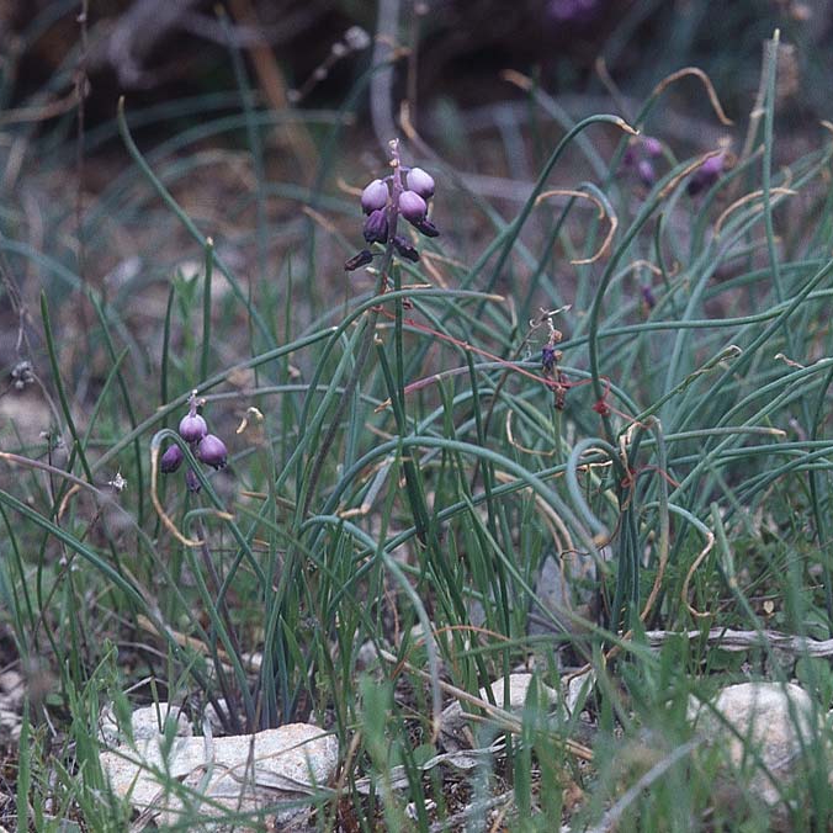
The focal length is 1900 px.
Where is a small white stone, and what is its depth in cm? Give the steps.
Position in the image: (224, 768)
Edges: (109, 778), (335, 758)
Apparent size = √((335 - 109)² + (778 - 758)²) = 227 px
Actual size ≈ 7.0 cm
Distance = focal length × actual size / apparent size = 1900 × 7.0 / 227 = 58.6 cm
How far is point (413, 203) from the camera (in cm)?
56.2
